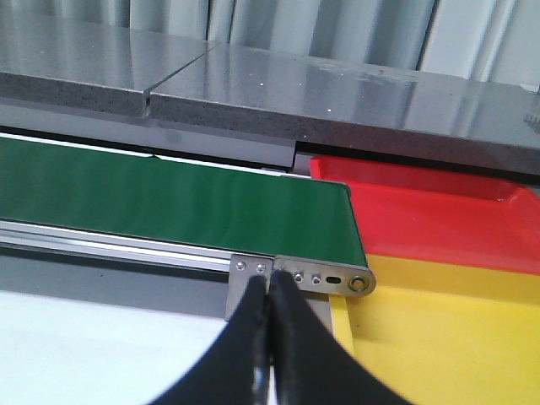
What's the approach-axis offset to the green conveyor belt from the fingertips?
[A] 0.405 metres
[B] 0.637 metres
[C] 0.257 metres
C
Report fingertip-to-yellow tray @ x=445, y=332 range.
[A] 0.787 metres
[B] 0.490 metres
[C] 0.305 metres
C
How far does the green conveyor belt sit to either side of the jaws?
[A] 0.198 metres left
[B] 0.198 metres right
A
